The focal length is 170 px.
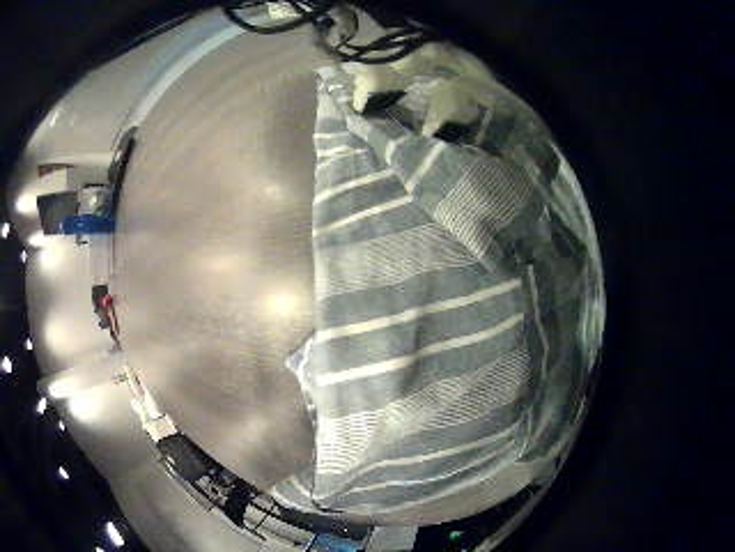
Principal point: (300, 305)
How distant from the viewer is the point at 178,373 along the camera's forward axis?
0.697ft

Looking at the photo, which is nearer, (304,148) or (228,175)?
(304,148)

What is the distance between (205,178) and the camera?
123 mm

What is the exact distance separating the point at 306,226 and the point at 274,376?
10.3cm

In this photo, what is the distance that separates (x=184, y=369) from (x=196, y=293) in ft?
0.39

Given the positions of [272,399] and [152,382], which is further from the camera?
[152,382]

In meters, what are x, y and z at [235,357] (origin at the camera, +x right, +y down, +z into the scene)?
(-0.054, 0.044, 0.138)

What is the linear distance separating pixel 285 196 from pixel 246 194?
0.03 meters

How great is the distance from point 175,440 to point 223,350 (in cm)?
133.7

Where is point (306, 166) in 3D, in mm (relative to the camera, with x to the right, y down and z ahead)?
(4, -82, 84)

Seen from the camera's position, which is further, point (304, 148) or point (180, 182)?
point (180, 182)

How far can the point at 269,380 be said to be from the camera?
0.12 metres

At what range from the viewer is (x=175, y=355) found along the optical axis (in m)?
0.20

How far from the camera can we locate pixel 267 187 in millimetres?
98

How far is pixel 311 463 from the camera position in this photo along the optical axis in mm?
124

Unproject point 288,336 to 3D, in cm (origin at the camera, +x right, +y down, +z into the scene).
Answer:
(-0.7, 2.0, 10.9)

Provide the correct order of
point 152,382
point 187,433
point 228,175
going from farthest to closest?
point 152,382 → point 187,433 → point 228,175

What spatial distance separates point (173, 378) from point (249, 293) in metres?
0.24

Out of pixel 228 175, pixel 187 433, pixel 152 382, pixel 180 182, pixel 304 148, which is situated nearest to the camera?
pixel 304 148

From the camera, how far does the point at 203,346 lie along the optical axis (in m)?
0.16

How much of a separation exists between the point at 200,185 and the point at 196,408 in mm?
287

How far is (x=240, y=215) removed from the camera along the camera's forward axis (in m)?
0.11

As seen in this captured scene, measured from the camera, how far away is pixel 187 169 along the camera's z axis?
13.6 centimetres
